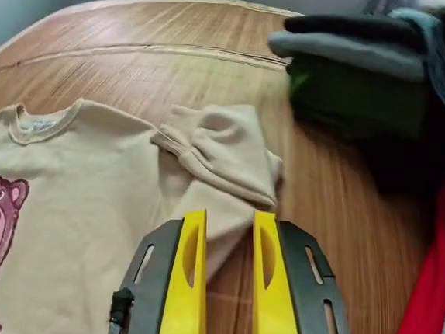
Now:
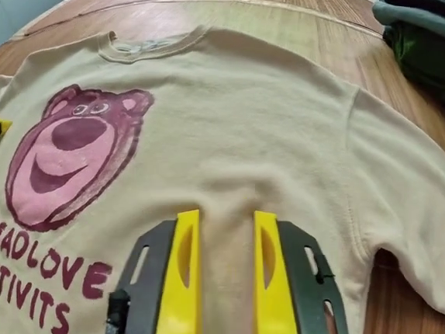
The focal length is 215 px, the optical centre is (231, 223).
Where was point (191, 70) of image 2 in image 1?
[60, 156]
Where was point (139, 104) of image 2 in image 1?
[20, 195]
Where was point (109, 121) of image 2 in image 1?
[3, 210]
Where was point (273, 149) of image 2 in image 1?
[93, 242]
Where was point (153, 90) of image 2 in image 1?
[31, 181]
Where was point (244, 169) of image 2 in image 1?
[70, 262]
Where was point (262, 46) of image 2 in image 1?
[119, 121]
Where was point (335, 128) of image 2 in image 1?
[156, 212]
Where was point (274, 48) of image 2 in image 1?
[128, 123]
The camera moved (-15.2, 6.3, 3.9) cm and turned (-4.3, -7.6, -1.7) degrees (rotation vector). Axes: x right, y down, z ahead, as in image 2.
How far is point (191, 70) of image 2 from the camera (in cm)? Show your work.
Same point in image 1: (60, 156)
Lens distortion: too large to triangulate
Depth by eye ≈ 21.4 cm
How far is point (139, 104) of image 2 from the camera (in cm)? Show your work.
Same point in image 1: (20, 195)
Lens distortion: too large to triangulate
Depth by eye ≈ 19.4 cm
